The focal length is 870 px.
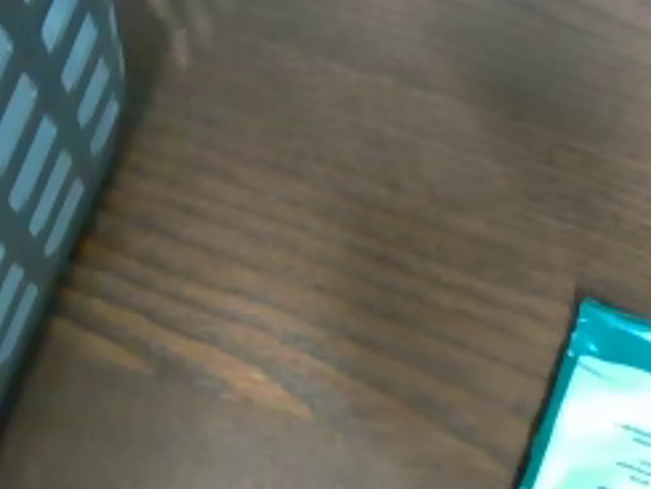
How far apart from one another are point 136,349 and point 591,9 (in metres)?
0.23

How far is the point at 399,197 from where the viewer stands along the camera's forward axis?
340 millimetres

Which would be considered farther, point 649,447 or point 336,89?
point 336,89

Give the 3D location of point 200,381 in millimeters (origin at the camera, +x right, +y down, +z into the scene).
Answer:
(-44, 49, 317)

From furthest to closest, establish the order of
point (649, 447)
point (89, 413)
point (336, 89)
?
point (336, 89) > point (89, 413) > point (649, 447)

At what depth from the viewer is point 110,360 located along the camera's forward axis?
0.32 meters

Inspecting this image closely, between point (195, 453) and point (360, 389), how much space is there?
0.06 m

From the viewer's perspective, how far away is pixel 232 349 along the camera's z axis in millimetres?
321

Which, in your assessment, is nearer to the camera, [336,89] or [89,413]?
[89,413]

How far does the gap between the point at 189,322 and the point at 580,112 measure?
17.8 cm

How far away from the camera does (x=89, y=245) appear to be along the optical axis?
13.18 inches

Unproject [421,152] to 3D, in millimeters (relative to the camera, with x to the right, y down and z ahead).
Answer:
(39, -36, 346)

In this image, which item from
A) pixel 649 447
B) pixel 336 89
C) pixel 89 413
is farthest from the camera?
pixel 336 89

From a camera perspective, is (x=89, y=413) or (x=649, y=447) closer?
(x=649, y=447)

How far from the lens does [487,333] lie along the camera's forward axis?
0.32 meters

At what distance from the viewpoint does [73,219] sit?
293 mm

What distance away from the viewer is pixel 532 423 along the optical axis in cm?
31.0

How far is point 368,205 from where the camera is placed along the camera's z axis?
0.34 m

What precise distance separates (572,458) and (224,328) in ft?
0.44

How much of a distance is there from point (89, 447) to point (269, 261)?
91 mm

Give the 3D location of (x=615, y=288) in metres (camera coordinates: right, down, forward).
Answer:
(0.114, 0.017, 0.327)

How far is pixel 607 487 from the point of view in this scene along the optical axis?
28.7 centimetres

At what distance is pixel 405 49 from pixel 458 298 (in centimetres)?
10.9
